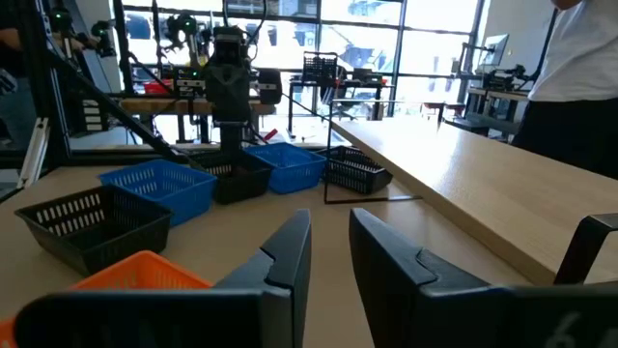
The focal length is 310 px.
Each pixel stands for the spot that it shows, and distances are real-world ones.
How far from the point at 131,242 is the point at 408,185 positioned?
1.039ft

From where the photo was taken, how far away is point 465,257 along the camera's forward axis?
0.41 meters

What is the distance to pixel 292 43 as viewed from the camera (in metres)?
3.48

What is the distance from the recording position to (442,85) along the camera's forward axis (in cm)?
366.8

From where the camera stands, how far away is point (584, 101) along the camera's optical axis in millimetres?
790

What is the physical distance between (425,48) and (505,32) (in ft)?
2.62

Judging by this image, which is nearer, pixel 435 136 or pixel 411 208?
pixel 435 136

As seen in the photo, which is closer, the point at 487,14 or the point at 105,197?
the point at 105,197

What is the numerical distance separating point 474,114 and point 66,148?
330.2cm

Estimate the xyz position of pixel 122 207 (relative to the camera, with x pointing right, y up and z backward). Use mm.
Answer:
(-277, -48, -467)

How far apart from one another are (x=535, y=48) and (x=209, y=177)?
370.0 cm

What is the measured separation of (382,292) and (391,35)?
12.855ft

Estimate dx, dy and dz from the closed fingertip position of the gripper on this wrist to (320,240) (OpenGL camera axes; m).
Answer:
(0.007, -0.073, -0.330)

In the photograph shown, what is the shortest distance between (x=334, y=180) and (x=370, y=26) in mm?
3388

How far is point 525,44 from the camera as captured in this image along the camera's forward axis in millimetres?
3113

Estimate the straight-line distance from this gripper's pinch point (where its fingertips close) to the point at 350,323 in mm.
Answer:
234

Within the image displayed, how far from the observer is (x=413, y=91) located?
12.118 ft

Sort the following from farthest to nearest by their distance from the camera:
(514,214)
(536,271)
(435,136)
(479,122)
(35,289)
(479,122)
(435,136)
(35,289)
(514,214)
(536,271)

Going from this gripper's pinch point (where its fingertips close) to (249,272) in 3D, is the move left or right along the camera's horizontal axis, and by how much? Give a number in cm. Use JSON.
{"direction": "left", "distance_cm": 2.2}

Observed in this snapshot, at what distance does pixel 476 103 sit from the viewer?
10.167 ft

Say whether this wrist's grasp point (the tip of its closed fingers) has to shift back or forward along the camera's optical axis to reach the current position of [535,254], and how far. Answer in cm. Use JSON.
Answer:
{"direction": "forward", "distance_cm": 6.0}

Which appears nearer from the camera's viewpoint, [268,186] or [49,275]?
[49,275]

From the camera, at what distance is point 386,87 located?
11.817ft

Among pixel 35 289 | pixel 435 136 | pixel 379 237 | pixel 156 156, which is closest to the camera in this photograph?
pixel 379 237

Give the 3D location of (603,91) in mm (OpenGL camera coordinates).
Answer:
(722, 203, -757)

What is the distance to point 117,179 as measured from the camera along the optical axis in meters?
0.52

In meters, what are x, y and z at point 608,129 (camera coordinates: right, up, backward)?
(0.745, 0.113, -0.768)
